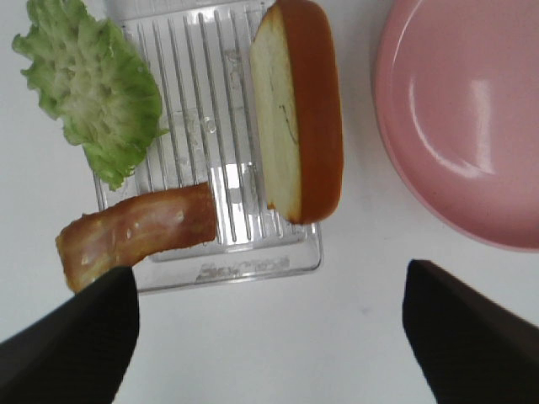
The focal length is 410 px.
To line the gripper up with the pink plate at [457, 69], it needs to move 13 centimetres right.
In the pointing direction, the distance still to close between the jaws and the pink plate is 19 centimetres.
The TCP, moving up or down in the tool frame to center on the pink plate, needs to go 4 centimetres up.
